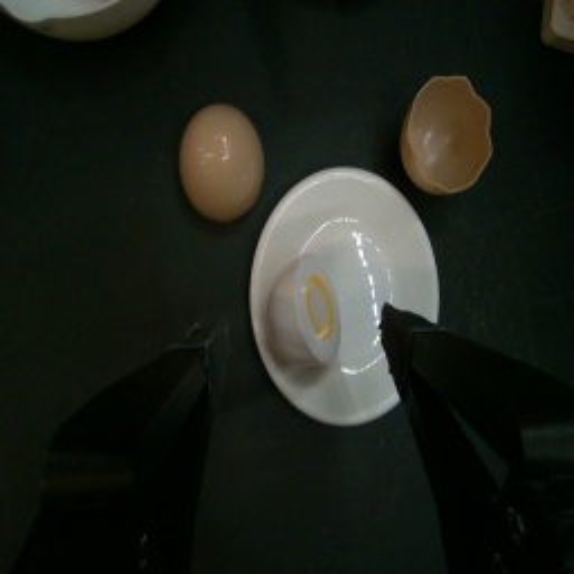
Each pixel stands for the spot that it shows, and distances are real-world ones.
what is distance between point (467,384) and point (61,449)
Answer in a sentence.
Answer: The segment joining point (467,384) and point (61,449) has a length of 9.3 centimeters.
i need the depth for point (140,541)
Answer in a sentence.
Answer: In camera coordinates, point (140,541) has a depth of 7.2 centimeters.
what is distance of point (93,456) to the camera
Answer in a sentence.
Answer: The camera is separated from point (93,456) by 7.0 centimeters.
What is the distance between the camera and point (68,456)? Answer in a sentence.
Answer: By my estimate, point (68,456) is 7.0 centimeters from the camera.
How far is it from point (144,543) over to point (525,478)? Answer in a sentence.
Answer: The segment joining point (144,543) and point (525,478) has a length of 8.0 centimeters.
